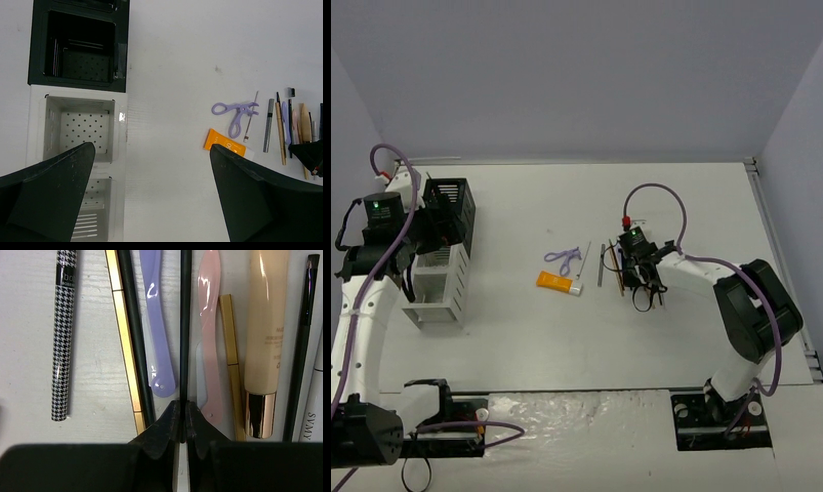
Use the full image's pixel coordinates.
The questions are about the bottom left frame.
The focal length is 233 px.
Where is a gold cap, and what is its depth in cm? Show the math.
Position in the image: (260, 416)
Opposite edges: (247, 414), (274, 416)
Apparent span = sqrt((274 - 247)**2 + (416 - 414)**2) = 27 px
Physical span ~ 1.6 cm
Distance from the camera = focal length * physical span / apparent span = 233 * 1.6 / 27 = 13.8 cm
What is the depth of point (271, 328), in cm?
12.0
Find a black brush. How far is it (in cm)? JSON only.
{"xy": [302, 339], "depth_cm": 13.1}
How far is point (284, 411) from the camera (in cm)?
14.8
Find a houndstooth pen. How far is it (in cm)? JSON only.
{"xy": [63, 327], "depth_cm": 13.3}
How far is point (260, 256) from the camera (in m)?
0.120
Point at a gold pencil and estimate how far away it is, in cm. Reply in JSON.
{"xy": [123, 333], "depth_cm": 13.4}
